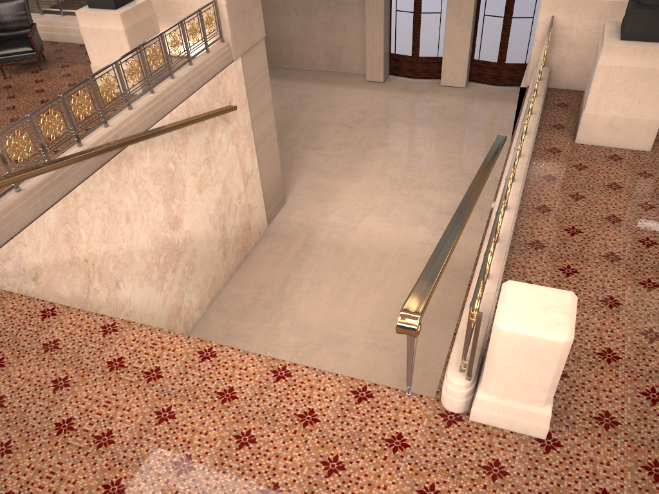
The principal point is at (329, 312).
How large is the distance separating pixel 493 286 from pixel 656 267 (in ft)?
4.71

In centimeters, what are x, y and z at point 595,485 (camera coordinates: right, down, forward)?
(144, 94, 308)

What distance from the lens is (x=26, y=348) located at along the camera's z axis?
409 cm

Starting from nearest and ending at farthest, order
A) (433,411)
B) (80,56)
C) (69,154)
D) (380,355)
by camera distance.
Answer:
(433,411) < (69,154) < (380,355) < (80,56)

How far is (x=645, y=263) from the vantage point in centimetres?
437

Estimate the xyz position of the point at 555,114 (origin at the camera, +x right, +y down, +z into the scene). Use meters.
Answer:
(2.49, -2.18, 6.25)

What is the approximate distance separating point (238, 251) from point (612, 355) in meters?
6.60

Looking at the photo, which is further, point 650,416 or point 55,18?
point 55,18

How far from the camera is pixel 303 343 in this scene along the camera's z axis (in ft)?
26.4

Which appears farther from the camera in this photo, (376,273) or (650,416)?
(376,273)

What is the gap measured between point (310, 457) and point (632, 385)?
81.2 inches

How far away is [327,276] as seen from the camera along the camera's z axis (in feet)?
29.8

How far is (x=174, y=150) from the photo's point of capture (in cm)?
708

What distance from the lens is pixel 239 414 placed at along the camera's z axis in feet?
11.7

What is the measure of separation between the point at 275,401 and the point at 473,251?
6.54 metres

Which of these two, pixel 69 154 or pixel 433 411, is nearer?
pixel 433 411

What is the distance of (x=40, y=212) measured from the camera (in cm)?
536

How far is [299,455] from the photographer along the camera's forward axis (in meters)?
3.32

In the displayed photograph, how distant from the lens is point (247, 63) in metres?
8.34

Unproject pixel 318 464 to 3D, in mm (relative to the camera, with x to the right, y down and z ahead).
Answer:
(-61, 878, 3273)

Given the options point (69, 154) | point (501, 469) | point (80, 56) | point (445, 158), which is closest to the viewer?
point (501, 469)

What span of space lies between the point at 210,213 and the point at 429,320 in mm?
3535

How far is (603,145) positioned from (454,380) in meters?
3.73
